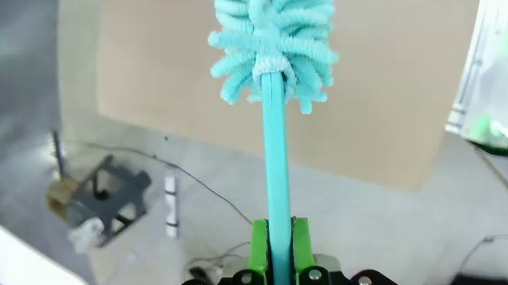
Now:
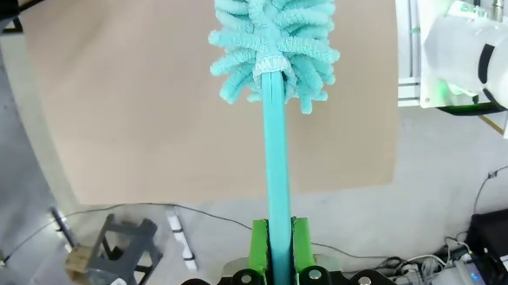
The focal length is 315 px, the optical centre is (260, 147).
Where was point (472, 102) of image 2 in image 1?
[507, 146]
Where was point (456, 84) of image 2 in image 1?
[500, 122]
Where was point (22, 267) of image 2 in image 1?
[5, 178]
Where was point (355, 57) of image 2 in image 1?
[426, 59]
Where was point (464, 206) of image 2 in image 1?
[451, 262]
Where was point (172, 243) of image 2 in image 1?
[160, 204]
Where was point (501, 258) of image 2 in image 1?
out of view
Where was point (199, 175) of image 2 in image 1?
[236, 123]
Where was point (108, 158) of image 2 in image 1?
[148, 78]
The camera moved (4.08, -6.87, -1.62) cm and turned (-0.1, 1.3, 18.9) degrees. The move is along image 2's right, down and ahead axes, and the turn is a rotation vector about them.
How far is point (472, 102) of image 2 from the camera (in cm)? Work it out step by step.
In image 1: (507, 146)
Lens distortion: too large to triangulate
Depth ≈ 51.8 cm
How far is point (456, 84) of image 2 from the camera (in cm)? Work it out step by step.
In image 1: (500, 122)
Lens distortion: too large to triangulate
Depth ≈ 48.2 cm
